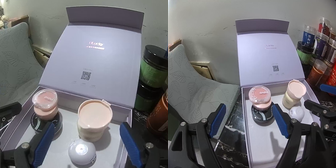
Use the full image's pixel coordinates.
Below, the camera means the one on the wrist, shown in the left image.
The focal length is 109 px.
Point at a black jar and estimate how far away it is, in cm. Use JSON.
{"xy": [38, 124], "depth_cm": 20.6}
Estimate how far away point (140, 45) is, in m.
0.229
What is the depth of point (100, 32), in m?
0.260
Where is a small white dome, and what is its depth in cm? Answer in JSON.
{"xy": [81, 152], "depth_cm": 16.6}
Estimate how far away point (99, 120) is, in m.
0.171
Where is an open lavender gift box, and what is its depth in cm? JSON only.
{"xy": [120, 150], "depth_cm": 17.7}
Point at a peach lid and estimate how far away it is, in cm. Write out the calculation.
Location: (94, 120)
Edges: (78, 115), (112, 115)
Size in pixels = 112 - 78 = 34 px
Real size ≈ 5.8 cm
Distance = focal length × real size / size in pixels = 109 × 5.8 / 34 = 18.6 cm
